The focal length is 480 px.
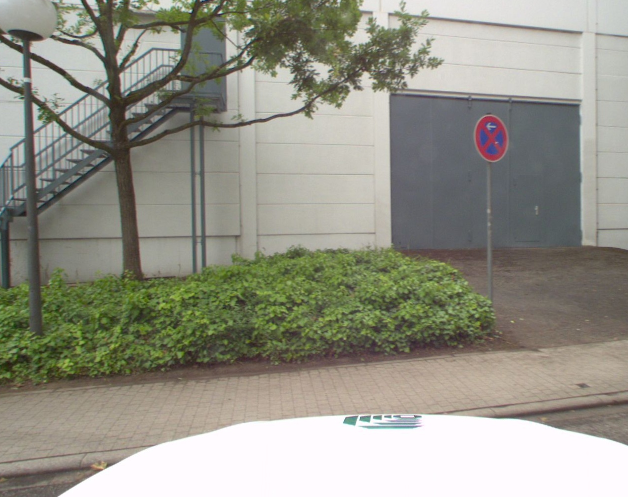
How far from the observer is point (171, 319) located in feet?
18.3

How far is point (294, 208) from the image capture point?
1240cm

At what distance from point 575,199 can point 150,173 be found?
37.8 feet

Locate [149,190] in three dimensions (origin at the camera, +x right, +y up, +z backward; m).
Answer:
(-3.72, 1.34, -11.75)

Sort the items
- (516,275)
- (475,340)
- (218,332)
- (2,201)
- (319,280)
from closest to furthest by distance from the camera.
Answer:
(218,332)
(475,340)
(319,280)
(516,275)
(2,201)

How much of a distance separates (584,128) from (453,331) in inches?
418

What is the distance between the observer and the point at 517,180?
1299 centimetres

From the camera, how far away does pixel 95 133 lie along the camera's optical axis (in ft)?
38.2

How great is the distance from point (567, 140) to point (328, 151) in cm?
704

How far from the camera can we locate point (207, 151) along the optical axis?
11920mm

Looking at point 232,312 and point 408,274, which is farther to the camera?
point 408,274

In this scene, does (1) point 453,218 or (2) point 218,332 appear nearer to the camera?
(2) point 218,332

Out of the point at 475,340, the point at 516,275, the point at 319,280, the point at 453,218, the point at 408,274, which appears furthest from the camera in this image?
the point at 453,218

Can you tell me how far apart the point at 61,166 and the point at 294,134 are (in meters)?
5.29

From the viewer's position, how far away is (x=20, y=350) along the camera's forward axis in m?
5.38

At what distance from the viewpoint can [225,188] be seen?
1199 centimetres

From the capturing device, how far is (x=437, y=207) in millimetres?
12810

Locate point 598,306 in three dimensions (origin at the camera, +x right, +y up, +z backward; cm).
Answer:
(440, -88, -693)

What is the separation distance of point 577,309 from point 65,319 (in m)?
6.86

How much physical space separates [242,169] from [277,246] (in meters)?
2.07

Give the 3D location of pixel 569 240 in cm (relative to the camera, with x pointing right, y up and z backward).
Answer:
(752, 23, -1324)

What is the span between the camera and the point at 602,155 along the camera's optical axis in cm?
1319

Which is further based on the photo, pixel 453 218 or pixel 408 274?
pixel 453 218
